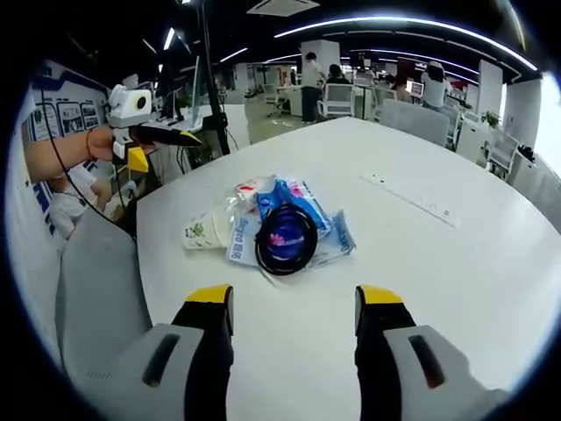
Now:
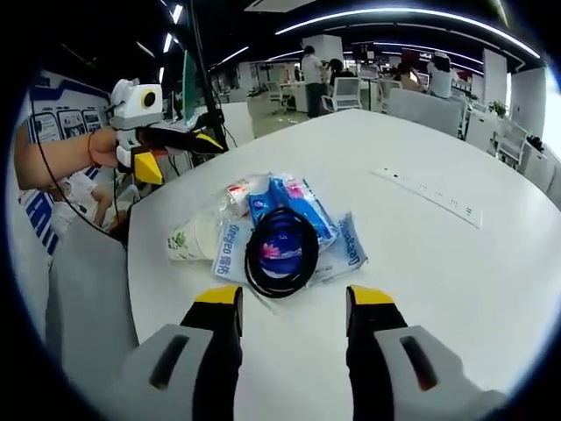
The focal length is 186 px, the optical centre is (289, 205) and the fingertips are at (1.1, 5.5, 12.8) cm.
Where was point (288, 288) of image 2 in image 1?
[291, 268]
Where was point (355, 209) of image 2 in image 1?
[346, 207]
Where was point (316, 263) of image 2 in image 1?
[314, 249]
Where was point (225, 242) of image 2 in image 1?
[237, 232]
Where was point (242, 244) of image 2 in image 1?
[251, 234]
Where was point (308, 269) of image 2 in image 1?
[308, 254]
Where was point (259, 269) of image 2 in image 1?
[268, 254]
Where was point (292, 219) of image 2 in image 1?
[295, 214]
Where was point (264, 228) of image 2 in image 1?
[271, 221]
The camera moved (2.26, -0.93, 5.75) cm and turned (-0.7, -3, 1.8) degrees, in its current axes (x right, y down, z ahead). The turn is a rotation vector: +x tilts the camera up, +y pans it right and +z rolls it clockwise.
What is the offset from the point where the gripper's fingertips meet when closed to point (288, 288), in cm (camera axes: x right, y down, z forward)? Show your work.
In image 1: (291, 268)
Lens distortion: too large to triangulate
Depth ≈ 19.7 cm
Right of the camera ≈ -0.1 cm
Down from the camera ≈ 9.4 cm
Offset = (right, down, depth) - fingertips = (-0.1, 9.4, 19.7) - (1.1, 5.5, 12.8) = (-1.2, 3.9, 6.9) cm
Is that point where the fingertips would close? no
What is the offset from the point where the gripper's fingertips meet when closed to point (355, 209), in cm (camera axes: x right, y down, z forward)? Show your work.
In image 1: (346, 207)
Lens distortion: small
With the camera's turn undone = (346, 207) rotated by (0.7, 3, -1.8) degrees = (357, 203)
Disparity in y = 203 - 209 = -6 px, too small to triangulate
Depth ≈ 31.2 cm
Right of the camera ≈ 11.6 cm
Down from the camera ≈ 0.6 cm
Offset = (right, down, depth) - fingertips = (11.6, 0.6, 31.2) - (1.1, 5.5, 12.8) = (10.5, -4.9, 18.4) cm
Is that point where the fingertips would close? no
